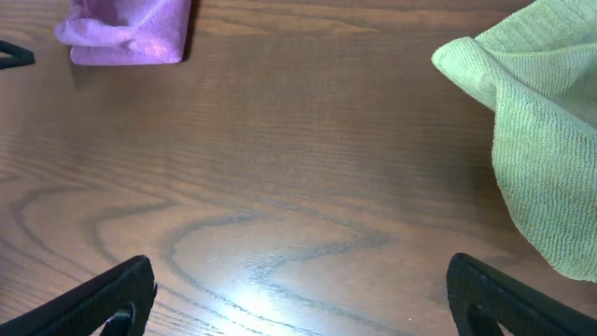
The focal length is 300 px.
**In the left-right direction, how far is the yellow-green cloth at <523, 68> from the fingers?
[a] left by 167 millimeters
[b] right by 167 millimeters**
[b]

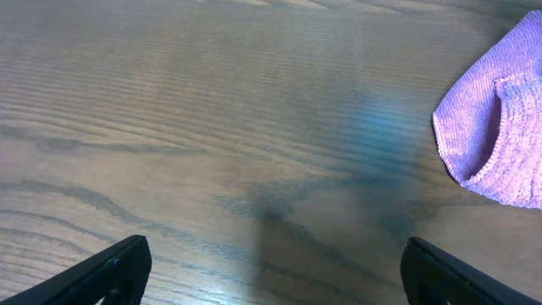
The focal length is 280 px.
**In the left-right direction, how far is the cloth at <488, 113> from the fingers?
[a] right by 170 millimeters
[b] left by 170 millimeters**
[a]

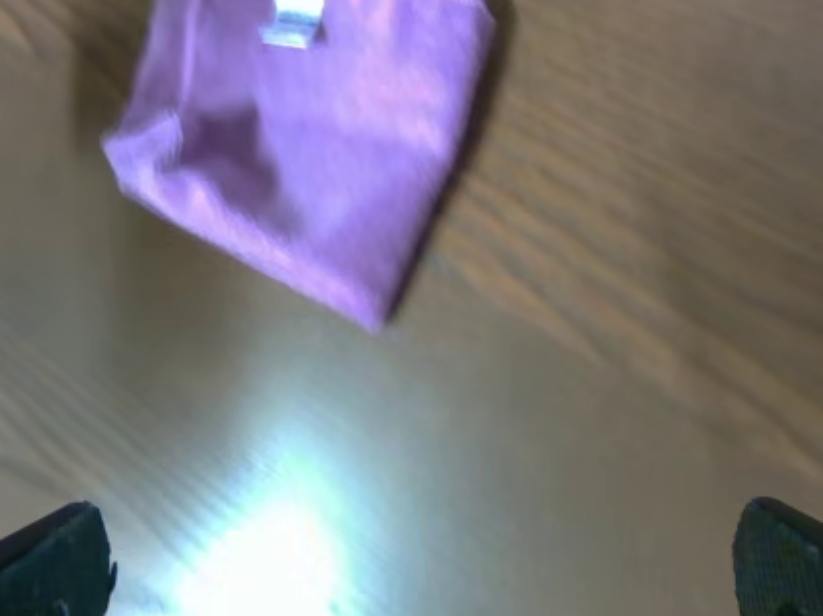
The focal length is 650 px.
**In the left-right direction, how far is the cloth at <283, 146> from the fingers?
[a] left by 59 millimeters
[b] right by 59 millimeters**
[a]

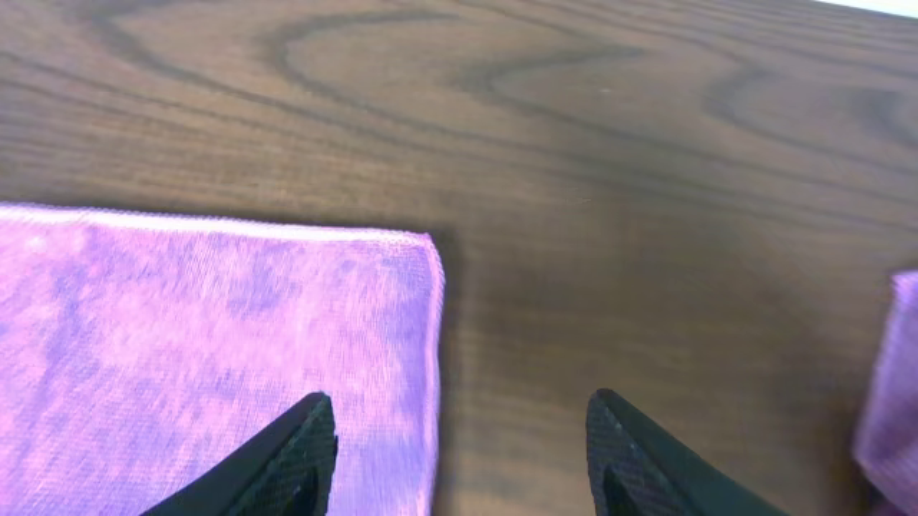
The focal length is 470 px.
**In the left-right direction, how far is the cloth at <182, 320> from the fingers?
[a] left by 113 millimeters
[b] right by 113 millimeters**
[a]

